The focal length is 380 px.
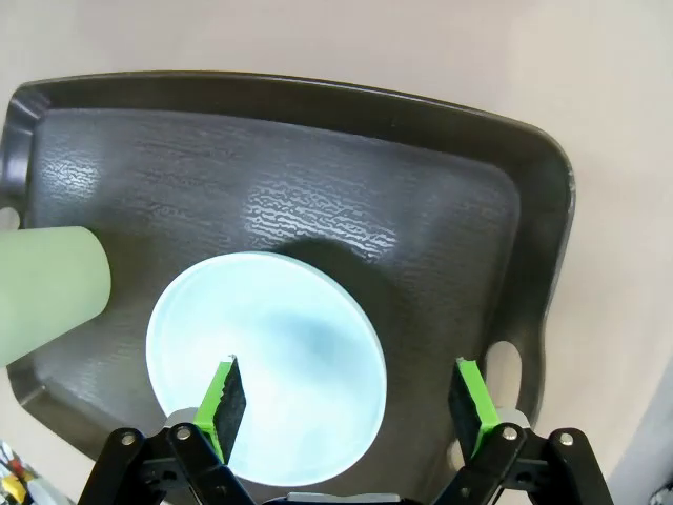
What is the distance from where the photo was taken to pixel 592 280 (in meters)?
0.176

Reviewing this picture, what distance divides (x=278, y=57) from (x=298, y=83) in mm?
43

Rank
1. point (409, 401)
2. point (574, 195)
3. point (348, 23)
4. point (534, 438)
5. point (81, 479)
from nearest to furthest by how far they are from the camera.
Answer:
point (534, 438)
point (574, 195)
point (348, 23)
point (409, 401)
point (81, 479)

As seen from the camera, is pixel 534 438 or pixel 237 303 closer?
pixel 534 438

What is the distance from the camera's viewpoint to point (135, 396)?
0.236m

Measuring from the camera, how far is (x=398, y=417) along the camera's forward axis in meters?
0.206

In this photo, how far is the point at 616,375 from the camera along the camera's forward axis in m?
0.181

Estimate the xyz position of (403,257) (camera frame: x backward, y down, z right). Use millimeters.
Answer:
(-191, -2, 31)

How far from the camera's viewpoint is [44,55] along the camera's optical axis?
21.5 centimetres

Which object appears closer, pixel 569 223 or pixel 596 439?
pixel 569 223

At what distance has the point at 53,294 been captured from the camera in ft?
0.553

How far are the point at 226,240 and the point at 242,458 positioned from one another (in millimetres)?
116

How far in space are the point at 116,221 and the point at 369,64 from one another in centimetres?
18.2

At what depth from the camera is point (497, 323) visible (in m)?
0.183

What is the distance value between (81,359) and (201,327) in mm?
164

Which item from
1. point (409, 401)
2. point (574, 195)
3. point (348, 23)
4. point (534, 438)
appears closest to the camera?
point (534, 438)

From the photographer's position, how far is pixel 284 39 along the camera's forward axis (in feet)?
0.604

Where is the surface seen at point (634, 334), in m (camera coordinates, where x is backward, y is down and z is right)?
(-0.175, 0.043, 0.173)

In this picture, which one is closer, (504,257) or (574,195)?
(574,195)

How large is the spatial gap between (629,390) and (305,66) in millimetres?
271

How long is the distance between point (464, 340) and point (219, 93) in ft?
0.596

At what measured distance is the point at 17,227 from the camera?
230mm

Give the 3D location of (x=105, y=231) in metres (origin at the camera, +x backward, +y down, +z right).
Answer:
(-0.221, -0.020, -0.157)
